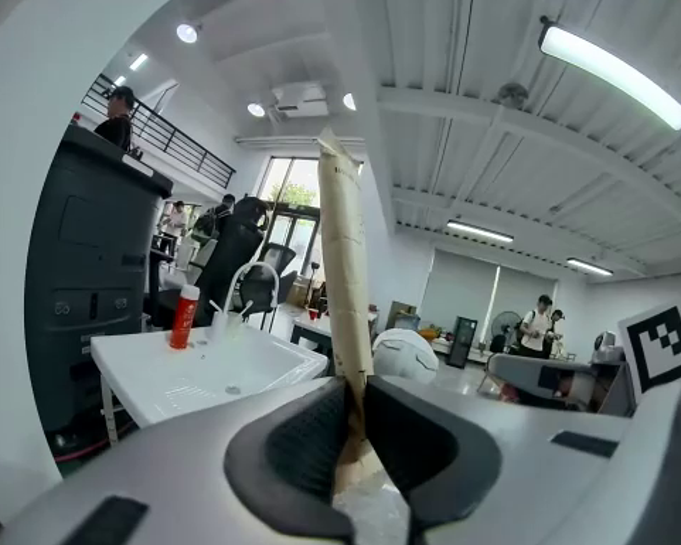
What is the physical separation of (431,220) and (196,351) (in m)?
4.395

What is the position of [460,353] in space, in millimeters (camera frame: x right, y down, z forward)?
(2438, 1651, 3837)

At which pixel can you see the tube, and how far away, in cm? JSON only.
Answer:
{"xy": [343, 254], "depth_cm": 10.8}

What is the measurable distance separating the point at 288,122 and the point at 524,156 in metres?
6.004

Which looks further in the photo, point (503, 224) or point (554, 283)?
point (554, 283)

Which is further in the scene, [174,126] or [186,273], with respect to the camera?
[174,126]

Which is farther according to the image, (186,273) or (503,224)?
(503,224)

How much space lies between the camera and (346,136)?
16.145 ft

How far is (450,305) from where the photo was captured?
4.585 metres

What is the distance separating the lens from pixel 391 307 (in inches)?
189.07

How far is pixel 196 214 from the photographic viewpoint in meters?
5.105

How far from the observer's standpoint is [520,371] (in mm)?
151

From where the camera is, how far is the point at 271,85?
4196 mm

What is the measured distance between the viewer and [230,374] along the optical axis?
0.743 m

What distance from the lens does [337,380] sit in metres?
0.099

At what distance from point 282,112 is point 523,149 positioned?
5.982 meters

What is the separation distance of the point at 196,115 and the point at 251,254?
235.28 inches

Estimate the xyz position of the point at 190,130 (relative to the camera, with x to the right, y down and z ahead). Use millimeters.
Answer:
(-3953, -3691, 4439)
